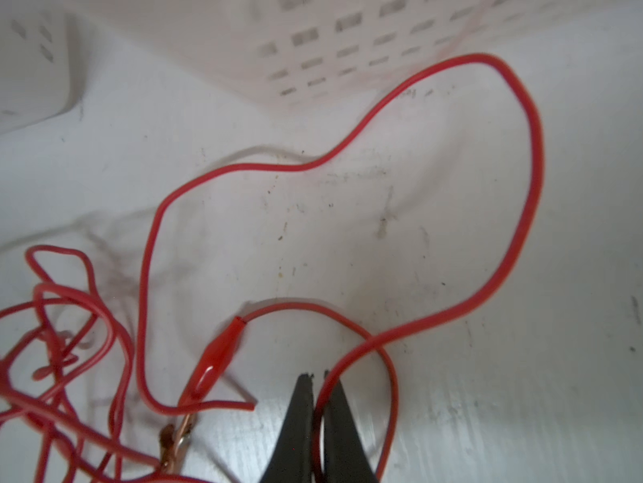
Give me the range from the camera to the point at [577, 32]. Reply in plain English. From the viewpoint of this photo, the point at [577, 32] is 113 millimetres away.
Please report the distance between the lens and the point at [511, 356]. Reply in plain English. The point at [511, 356] appears at a camera distance of 109 millimetres.
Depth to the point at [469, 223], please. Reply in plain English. The point at [469, 223] appears at a camera distance of 114 millimetres.
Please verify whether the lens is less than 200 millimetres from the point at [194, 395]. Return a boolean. true
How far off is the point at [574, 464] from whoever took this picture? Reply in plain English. The range from the camera to the point at [574, 464] is 104 millimetres.
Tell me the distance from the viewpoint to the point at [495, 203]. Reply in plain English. In this image, the depth of the point at [495, 203] is roughly 114 millimetres.
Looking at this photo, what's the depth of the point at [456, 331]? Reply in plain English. The point at [456, 331] appears at a camera distance of 113 millimetres.
